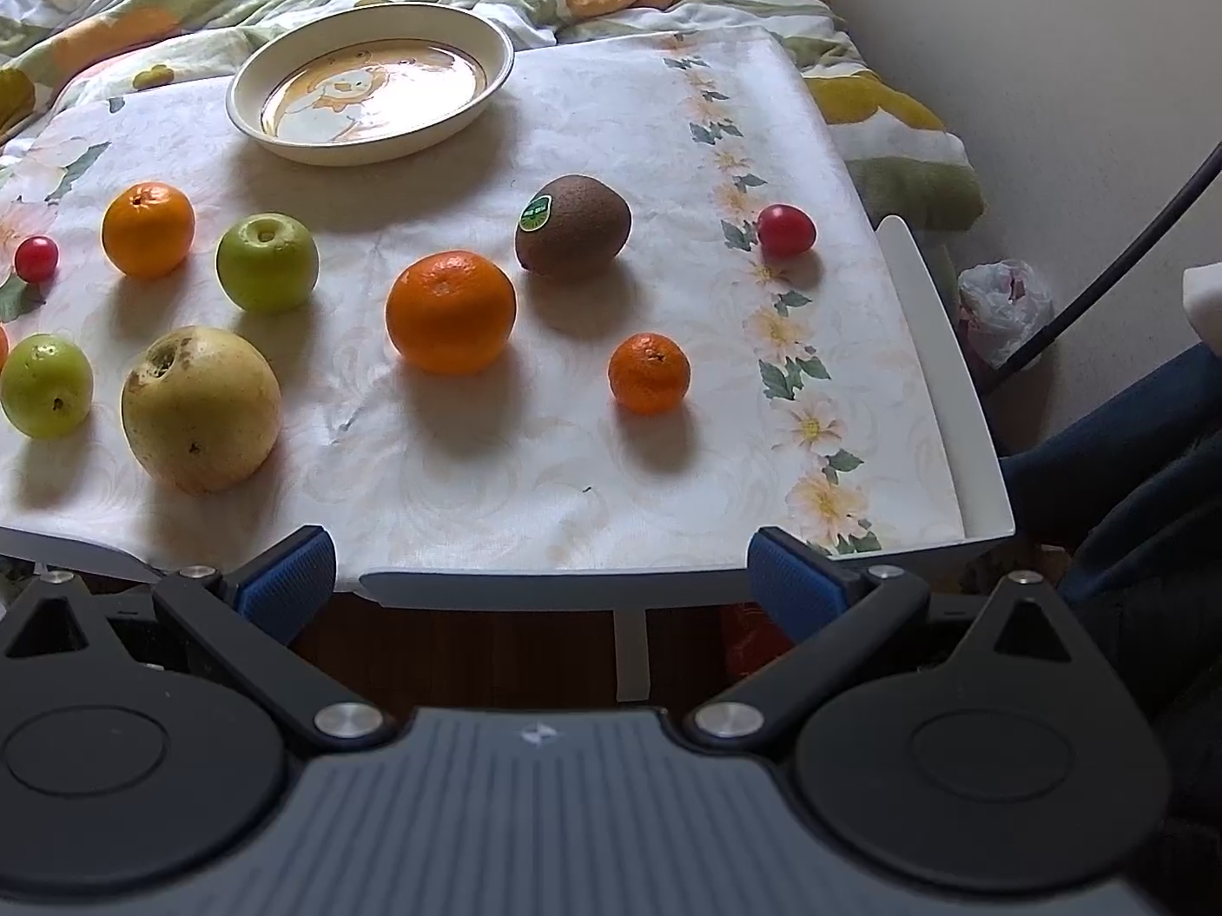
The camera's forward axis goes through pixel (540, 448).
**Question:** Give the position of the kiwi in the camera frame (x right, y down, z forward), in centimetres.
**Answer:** (1.7, -7.1, 29.1)

